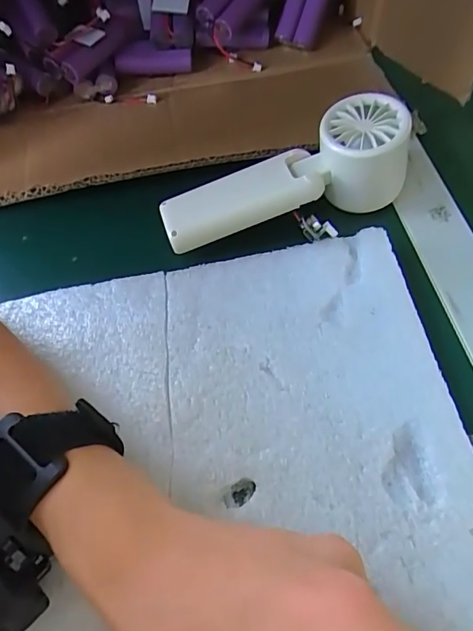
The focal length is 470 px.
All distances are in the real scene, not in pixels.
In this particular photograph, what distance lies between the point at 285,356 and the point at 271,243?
7.7 centimetres

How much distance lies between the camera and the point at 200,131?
0.43 metres

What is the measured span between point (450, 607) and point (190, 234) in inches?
9.25

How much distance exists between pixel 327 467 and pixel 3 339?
0.584ft

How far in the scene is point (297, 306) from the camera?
0.27 meters

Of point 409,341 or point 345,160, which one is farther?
point 345,160

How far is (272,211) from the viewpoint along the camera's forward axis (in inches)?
11.82

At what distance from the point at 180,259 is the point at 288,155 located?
10.0 centimetres

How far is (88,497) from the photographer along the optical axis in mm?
172

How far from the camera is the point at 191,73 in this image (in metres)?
0.41

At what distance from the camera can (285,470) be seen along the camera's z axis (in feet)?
0.76

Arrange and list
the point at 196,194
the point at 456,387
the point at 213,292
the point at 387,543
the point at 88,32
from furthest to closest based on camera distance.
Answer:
the point at 88,32
the point at 196,194
the point at 213,292
the point at 456,387
the point at 387,543

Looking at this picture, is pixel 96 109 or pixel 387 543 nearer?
pixel 387 543

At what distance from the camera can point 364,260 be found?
28.5 cm

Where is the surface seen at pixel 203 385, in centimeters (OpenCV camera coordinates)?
(-1.8, 3.8, 25.4)

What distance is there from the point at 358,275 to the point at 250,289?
0.07m

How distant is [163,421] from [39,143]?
26.3 centimetres

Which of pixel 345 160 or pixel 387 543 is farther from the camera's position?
pixel 345 160

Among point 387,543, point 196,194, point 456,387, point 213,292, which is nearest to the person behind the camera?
point 387,543

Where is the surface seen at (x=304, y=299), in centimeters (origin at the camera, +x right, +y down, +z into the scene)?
(4.0, -0.9, 27.5)

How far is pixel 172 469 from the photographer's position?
233 mm

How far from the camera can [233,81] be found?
404 mm

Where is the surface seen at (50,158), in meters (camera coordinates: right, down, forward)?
(-0.141, -0.119, 0.354)
